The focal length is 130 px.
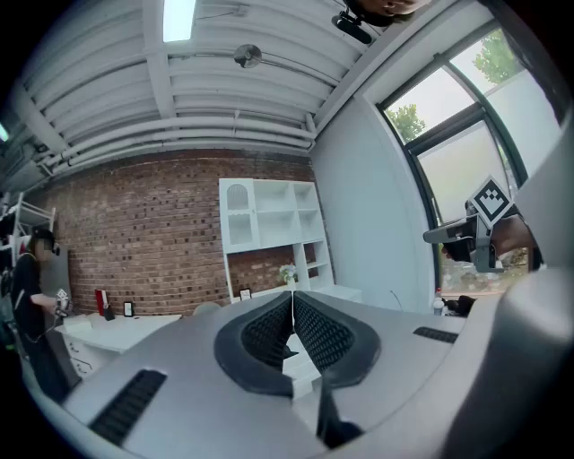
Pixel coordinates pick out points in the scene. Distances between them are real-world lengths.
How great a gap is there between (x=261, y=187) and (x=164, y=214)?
1.030 m

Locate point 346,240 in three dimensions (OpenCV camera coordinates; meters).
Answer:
(0.694, 0.162, 1.556)

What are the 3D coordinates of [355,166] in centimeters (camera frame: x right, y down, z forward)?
(72.3, -66.6, 131.5)

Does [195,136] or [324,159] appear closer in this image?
[195,136]

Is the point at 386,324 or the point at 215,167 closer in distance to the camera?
the point at 386,324

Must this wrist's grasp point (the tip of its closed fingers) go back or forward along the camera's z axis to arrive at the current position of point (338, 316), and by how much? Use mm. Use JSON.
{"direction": "back", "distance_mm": 42}

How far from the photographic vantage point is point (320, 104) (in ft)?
4.600

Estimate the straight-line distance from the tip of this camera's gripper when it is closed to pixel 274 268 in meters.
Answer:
1.393

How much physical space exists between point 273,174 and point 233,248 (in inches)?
43.35

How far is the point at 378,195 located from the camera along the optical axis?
3.732 feet

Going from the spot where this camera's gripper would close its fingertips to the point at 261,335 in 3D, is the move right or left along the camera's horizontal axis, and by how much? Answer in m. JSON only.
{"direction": "left", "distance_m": 0.025}

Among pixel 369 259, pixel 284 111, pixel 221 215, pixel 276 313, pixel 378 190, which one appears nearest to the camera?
pixel 276 313

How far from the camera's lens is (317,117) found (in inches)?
60.03

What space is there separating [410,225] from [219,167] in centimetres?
198.1

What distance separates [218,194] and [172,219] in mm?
530

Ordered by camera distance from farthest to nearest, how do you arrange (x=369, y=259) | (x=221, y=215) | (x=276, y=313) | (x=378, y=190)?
(x=369, y=259) > (x=378, y=190) > (x=221, y=215) > (x=276, y=313)

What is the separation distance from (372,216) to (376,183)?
326mm

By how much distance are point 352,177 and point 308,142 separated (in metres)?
0.757

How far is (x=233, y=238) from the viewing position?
104.5 centimetres

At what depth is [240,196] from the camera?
3.679 ft

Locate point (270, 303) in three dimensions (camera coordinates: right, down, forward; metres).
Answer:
(-0.013, 0.053, 0.087)

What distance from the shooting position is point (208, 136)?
3.988 ft

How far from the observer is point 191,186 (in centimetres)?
122.0

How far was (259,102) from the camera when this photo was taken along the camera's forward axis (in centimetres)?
127.2

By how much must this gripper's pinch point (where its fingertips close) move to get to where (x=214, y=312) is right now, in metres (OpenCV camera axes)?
(-0.056, 0.001, -0.038)

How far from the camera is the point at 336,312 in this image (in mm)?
72

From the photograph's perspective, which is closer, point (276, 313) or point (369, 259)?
point (276, 313)
